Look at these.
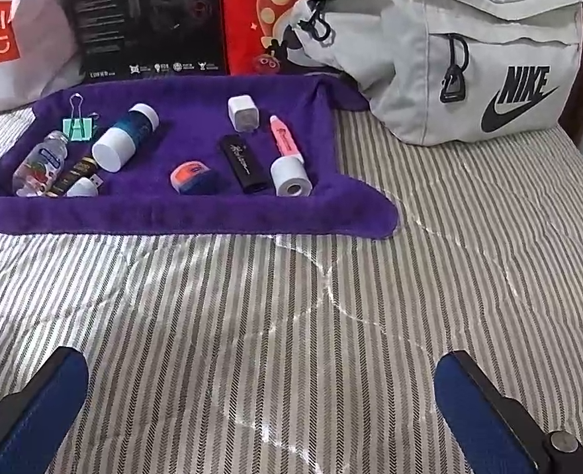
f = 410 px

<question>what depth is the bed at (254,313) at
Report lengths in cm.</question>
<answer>approximately 27.4 cm</answer>
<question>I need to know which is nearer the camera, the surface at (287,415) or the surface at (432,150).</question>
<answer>the surface at (287,415)</answer>
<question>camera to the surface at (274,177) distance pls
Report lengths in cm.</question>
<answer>approximately 33.4 cm</answer>
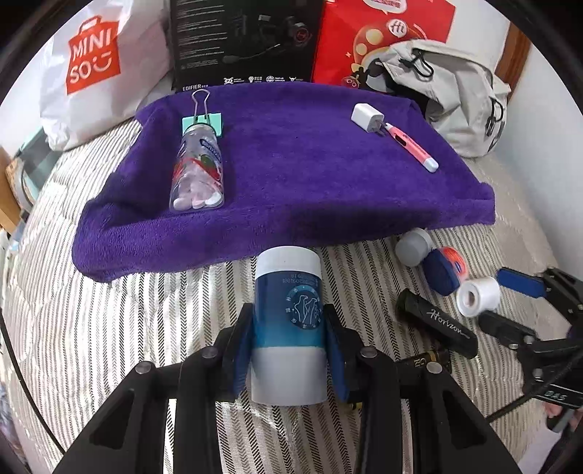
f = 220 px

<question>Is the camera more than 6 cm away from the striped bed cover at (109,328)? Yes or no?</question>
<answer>yes</answer>
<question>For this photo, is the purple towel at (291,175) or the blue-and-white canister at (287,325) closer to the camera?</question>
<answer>the blue-and-white canister</answer>
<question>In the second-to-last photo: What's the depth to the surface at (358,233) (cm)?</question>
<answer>approximately 31.9 cm</answer>
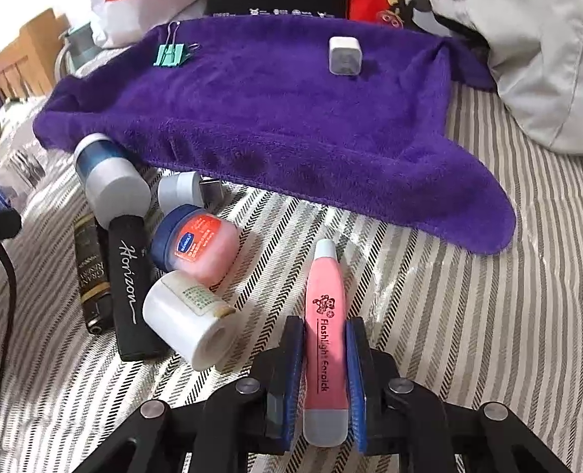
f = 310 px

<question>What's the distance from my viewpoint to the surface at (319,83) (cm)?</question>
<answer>approximately 22.7 cm</answer>
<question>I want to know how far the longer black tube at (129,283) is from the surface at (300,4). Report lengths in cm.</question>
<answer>approximately 37.0 cm</answer>
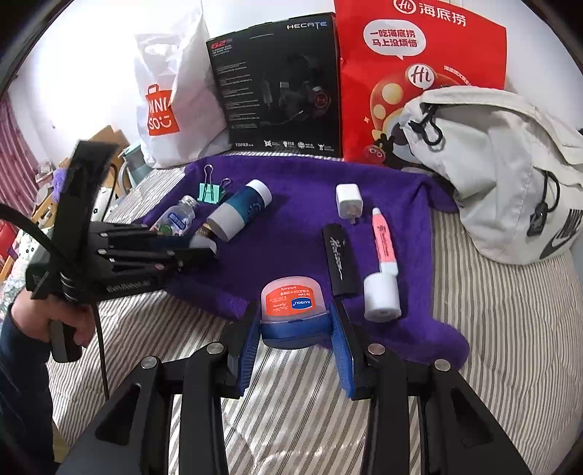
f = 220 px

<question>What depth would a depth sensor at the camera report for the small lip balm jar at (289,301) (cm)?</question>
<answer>approximately 10.8 cm</answer>
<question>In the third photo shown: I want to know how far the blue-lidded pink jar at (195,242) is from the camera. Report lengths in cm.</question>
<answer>approximately 13.3 cm</answer>
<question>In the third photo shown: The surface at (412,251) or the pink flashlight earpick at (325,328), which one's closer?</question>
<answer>the pink flashlight earpick at (325,328)</answer>
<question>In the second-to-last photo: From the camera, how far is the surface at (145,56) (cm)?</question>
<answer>approximately 28.5 cm</answer>
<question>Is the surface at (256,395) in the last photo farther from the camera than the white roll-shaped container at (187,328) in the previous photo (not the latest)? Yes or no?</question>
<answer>yes</answer>
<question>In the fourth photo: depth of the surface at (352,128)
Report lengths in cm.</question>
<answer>approximately 27.9 cm</answer>
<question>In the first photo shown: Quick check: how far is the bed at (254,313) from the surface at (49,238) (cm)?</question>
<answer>approximately 20.1 cm</answer>
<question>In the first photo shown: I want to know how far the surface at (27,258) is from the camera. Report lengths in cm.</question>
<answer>approximately 30.0 cm</answer>
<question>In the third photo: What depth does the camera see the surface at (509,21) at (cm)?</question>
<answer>approximately 14.5 cm</answer>
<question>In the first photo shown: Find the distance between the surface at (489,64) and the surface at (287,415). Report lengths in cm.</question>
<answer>approximately 35.9 cm</answer>
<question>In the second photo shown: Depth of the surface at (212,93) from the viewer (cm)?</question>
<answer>approximately 20.1 cm</answer>
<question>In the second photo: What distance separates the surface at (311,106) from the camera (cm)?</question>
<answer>approximately 23.5 cm</answer>
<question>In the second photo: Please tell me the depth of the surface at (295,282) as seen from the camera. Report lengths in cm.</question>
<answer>approximately 10.1 cm</answer>
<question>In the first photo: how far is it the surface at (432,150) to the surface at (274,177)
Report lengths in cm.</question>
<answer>approximately 18.5 cm</answer>
